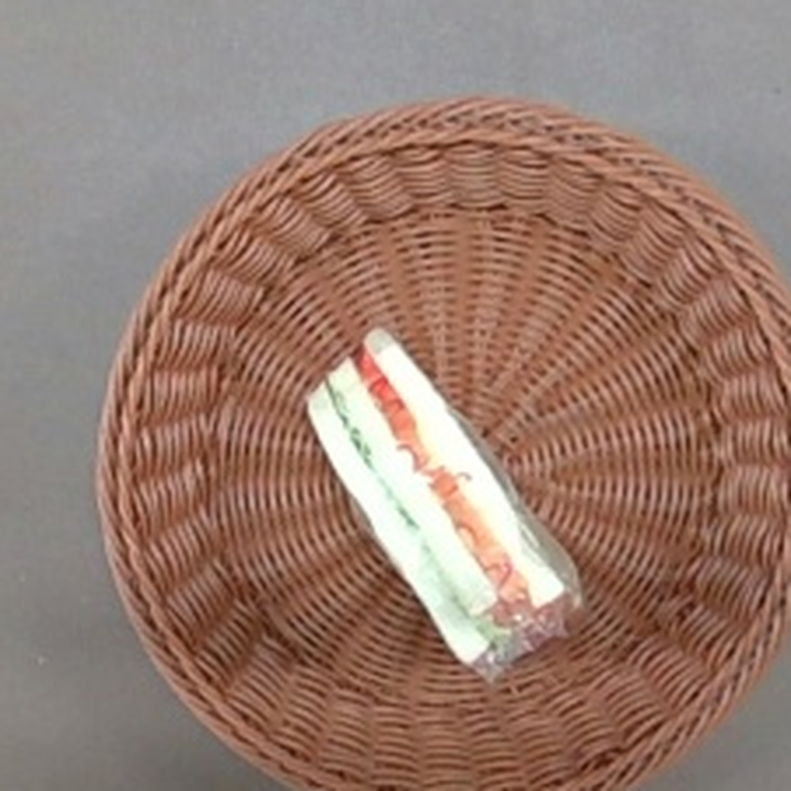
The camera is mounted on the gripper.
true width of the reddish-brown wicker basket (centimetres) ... 29.0
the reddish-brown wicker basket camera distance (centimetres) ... 56.5
